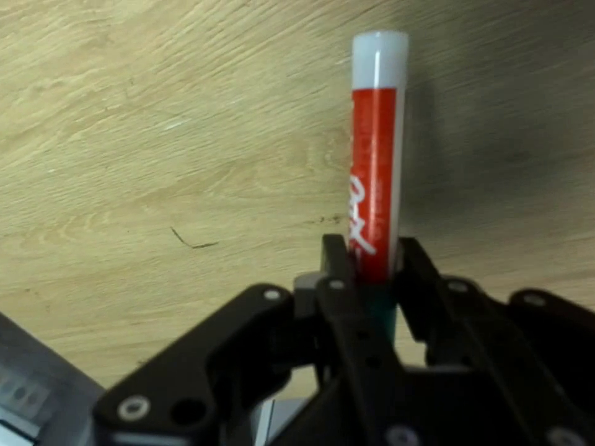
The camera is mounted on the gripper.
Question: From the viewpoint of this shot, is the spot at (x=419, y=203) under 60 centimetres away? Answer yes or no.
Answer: Yes.

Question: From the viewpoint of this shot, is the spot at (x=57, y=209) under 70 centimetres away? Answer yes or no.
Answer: Yes.

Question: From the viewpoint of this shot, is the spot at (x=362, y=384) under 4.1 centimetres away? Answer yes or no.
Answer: No.

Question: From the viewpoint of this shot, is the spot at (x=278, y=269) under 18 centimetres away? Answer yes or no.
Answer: No.

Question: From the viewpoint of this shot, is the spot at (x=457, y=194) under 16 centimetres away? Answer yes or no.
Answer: No.

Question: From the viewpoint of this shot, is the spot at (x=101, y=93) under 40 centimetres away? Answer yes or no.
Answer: Yes.

